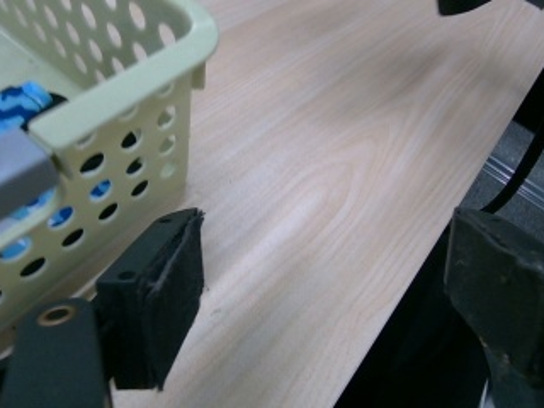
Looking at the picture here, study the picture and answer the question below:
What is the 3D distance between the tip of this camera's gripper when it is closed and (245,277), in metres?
0.065

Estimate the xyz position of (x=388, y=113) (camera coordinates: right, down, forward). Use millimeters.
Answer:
(78, -61, 242)

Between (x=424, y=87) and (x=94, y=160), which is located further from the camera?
(x=424, y=87)

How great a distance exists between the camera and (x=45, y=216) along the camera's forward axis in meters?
0.115

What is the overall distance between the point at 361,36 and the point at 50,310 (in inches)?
11.32

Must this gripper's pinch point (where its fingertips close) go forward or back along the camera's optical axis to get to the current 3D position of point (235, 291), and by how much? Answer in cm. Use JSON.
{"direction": "forward", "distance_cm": 4.9}

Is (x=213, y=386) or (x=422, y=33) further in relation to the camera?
(x=422, y=33)

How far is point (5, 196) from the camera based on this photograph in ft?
0.268

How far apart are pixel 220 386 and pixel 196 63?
0.377 ft

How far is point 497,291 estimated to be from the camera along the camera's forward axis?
0.074m

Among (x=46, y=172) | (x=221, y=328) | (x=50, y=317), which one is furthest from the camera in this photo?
(x=221, y=328)

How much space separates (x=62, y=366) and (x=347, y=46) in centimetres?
27.7

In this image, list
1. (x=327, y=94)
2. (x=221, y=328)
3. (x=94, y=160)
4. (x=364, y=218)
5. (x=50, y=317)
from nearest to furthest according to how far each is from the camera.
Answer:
(x=50, y=317)
(x=94, y=160)
(x=221, y=328)
(x=364, y=218)
(x=327, y=94)

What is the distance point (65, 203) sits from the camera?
0.390ft

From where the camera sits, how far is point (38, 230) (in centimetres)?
11.9

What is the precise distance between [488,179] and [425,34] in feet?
4.074

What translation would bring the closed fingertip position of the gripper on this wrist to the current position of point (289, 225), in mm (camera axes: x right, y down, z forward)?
(-8, 3, 71)

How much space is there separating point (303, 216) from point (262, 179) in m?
0.030

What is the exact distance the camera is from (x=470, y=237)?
83 mm

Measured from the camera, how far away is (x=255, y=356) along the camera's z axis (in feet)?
0.488

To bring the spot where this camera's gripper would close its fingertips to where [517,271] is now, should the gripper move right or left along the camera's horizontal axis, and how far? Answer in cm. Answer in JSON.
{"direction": "right", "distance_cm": 3.0}

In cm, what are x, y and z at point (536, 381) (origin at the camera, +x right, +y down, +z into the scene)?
(4.8, 3.3, 6.4)

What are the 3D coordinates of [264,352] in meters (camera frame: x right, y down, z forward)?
(-0.003, 0.060, 0.150)

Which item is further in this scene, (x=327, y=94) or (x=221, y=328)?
(x=327, y=94)

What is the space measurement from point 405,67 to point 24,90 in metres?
0.242

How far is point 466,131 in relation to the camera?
0.811 feet

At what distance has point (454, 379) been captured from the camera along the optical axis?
0.242 metres
